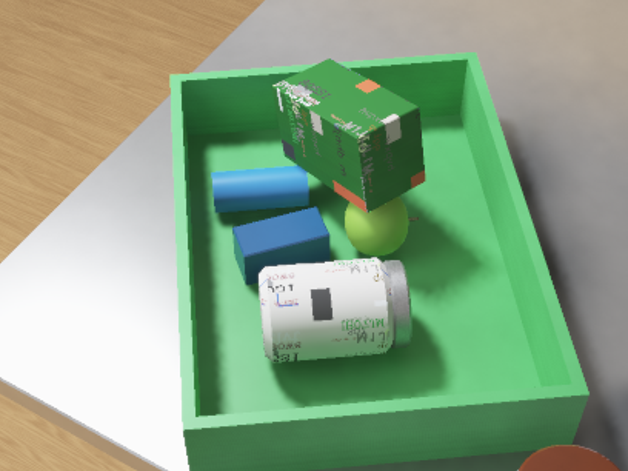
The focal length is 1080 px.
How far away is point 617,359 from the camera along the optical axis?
91.2 cm

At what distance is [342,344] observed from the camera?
86.3 cm

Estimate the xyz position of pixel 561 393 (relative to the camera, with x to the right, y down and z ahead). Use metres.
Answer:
(0.182, 0.116, 0.801)

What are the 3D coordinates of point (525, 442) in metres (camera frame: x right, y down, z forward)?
(0.164, 0.161, 0.843)

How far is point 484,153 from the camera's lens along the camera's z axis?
1022mm

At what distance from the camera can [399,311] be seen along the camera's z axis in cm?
86.0

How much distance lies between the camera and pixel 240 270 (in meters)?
0.964

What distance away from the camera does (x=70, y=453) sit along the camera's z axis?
188.4 centimetres

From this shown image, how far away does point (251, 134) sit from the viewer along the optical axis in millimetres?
1091

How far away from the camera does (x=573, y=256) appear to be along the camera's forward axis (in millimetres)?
988

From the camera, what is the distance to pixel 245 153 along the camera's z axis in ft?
3.520

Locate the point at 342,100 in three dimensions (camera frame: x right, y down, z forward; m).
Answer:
(0.024, -0.116, 0.933)
